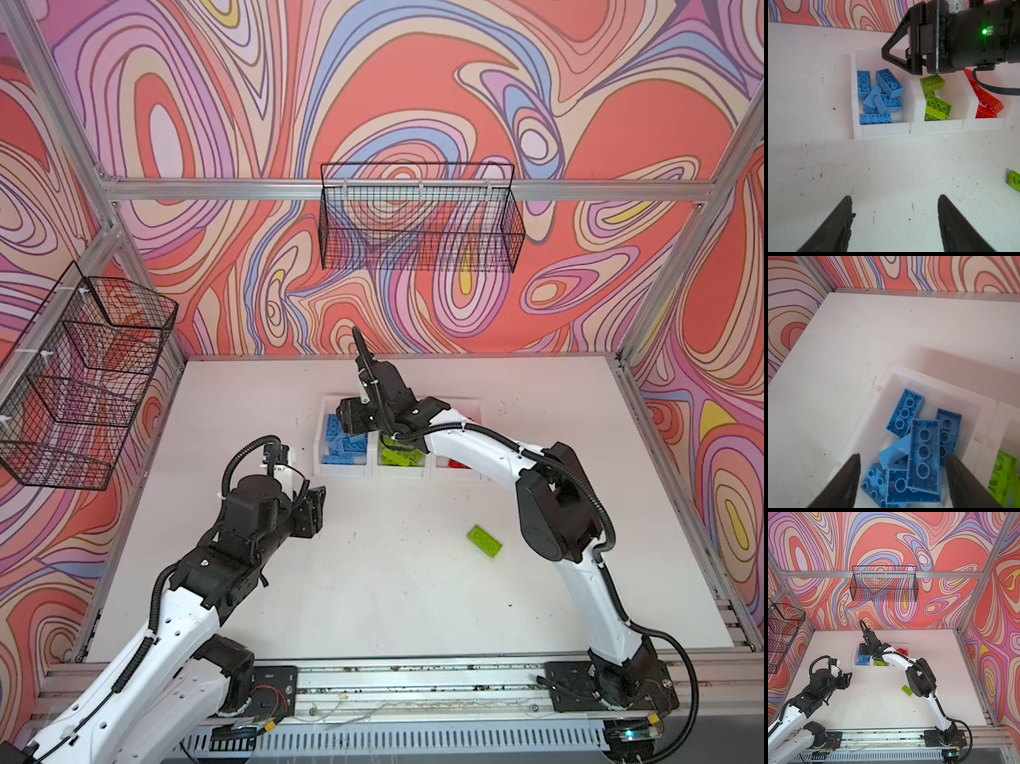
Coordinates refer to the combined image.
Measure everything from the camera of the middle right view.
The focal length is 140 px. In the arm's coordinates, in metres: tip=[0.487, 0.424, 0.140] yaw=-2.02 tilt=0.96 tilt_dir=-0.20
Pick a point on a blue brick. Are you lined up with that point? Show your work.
Blue brick: pixel (924, 452)
Where the gripper would land if it went straight down: (919, 458)
Gap right in the image ≈ 0.004 m
Gap up in the image ≈ 0.005 m
Image right, in the arm's axes = (cos(yaw), sin(yaw)) = (cos(-2.02), sin(-2.02)) = (-0.434, -0.901)
Image up, in the arm's axes = (-sin(yaw), cos(yaw)) = (0.901, -0.434)
Move = gap right · image right + gap up · image up = 0.004 · (-0.434, -0.901) + 0.005 · (0.901, -0.434) = (0.003, -0.006) m
Goal = tip + move = (0.487, 0.424) + (0.003, -0.006) = (0.490, 0.418) m
Distance to move = √(0.003² + (-0.006)²) = 0.007 m
Lined up (within 0.02 m)? 0.007 < 0.02, so yes
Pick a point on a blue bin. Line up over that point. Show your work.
Blue bin: pixel (897, 377)
Where the gripper would land if it went straight down: (919, 458)
Gap right in the image ≈ -0.023 m
Gap up in the image ≈ 0.088 m
Image right, in the arm's axes = (cos(yaw), sin(yaw)) = (cos(-2.02), sin(-2.02)) = (-0.434, -0.901)
Image up, in the arm's axes = (-sin(yaw), cos(yaw)) = (0.901, -0.434)
Move = gap right · image right + gap up · image up = -0.023 · (-0.434, -0.901) + 0.088 · (0.901, -0.434) = (0.089, -0.017) m
Goal = tip + move = (0.487, 0.424) + (0.089, -0.017) = (0.576, 0.407) m
Distance to move = √(0.089² + (-0.017)²) = 0.091 m
Lined up before the move (within 0.02 m)? 0.091 ≥ 0.02, so no
